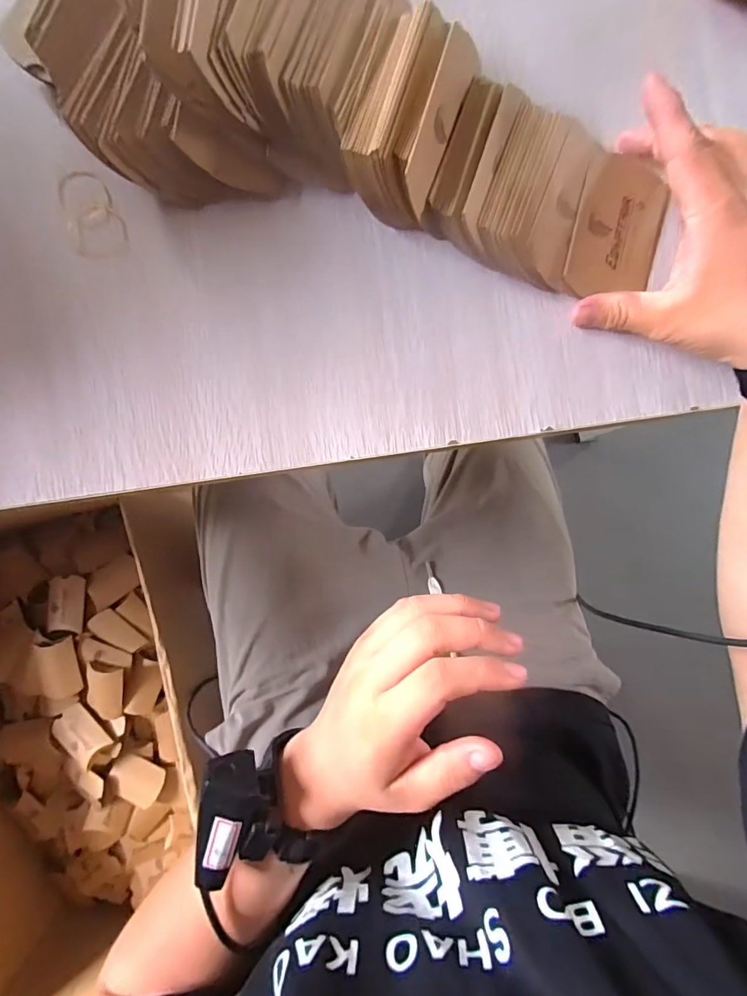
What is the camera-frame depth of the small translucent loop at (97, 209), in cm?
29.0
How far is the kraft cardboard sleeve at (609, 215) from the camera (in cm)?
29.6
